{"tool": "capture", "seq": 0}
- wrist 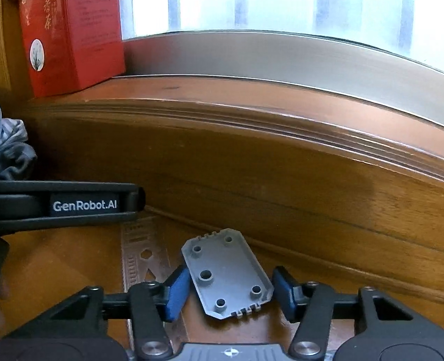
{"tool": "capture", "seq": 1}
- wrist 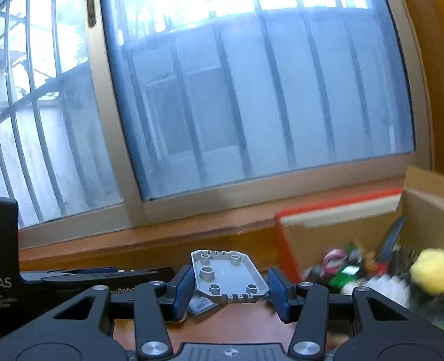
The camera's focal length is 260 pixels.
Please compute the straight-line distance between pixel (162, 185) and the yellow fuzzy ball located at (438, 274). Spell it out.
Fifty-four centimetres
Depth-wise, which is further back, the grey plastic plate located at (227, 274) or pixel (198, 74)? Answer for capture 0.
Pixel (198, 74)
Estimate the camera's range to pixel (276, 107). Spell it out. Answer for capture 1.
Fifty-three centimetres
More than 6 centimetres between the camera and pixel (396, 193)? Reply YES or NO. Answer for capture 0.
YES
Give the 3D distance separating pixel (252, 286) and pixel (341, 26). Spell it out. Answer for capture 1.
Sixty centimetres
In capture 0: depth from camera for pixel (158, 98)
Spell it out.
Eighteen centimetres
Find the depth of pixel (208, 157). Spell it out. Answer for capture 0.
Seventeen centimetres
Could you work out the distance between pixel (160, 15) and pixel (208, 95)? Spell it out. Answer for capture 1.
Twenty-three centimetres
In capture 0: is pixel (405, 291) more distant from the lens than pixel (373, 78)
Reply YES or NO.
NO
